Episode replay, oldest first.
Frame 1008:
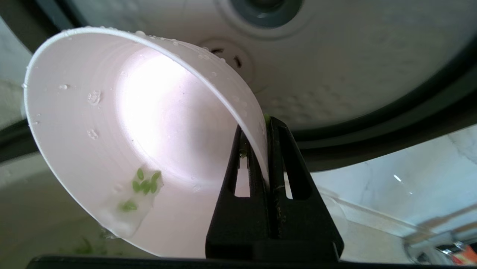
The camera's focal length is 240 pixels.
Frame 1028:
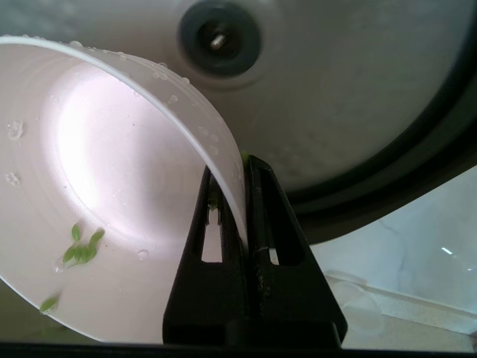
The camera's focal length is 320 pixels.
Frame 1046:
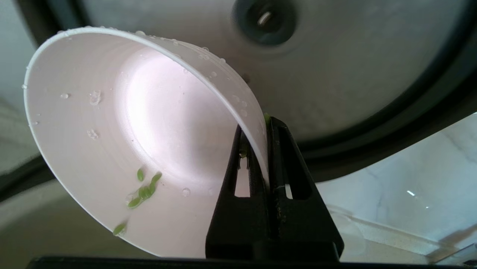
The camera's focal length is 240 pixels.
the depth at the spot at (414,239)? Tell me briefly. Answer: Maybe 0.502 m.
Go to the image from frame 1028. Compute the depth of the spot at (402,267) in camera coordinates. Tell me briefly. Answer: 0.485 m.
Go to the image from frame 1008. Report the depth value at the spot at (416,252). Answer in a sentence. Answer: That's 0.514 m.
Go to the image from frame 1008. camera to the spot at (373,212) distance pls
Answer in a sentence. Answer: It's 0.509 m away.
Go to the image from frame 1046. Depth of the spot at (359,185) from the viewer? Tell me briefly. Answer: Approximately 0.448 m.
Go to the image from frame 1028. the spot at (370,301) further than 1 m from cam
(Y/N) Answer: N.
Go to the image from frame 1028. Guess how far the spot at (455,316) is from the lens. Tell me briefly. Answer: Approximately 0.531 m.
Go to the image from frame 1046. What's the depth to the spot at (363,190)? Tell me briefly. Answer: Maybe 0.453 m.
